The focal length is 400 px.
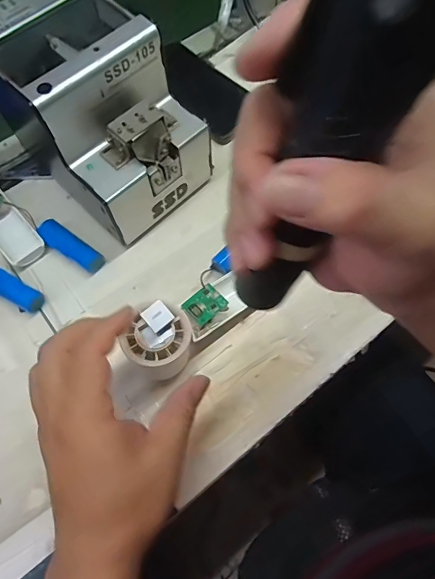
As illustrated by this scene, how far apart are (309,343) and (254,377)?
0.199 feet

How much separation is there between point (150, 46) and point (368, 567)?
18.89 inches

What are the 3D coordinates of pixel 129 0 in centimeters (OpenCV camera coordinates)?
(-17.2, -56.8, 78.5)

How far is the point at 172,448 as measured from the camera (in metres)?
0.23

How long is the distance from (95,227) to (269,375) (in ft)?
0.79

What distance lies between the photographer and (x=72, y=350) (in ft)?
0.79

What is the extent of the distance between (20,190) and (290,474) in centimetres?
76.7

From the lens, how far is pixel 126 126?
340 millimetres

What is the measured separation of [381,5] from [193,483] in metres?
0.32

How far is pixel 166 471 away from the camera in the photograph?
22.4cm

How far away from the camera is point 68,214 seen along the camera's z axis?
1.416 feet

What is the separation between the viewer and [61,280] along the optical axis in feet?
1.30

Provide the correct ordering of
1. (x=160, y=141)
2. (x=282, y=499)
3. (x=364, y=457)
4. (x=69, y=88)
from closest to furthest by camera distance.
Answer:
(x=69, y=88) → (x=160, y=141) → (x=364, y=457) → (x=282, y=499)

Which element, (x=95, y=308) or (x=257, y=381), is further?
(x=95, y=308)

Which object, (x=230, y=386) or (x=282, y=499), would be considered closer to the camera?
(x=230, y=386)

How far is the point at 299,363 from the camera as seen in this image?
0.36 m

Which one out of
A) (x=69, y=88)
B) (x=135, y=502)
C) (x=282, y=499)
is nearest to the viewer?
(x=135, y=502)

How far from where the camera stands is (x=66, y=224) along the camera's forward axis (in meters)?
0.43

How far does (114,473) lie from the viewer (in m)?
0.21

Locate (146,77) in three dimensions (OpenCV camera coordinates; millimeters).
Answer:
(-63, -187, 353)

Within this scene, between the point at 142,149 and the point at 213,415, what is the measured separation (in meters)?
0.24

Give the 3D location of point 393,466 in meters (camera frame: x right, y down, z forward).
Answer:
(0.248, 0.249, 0.553)
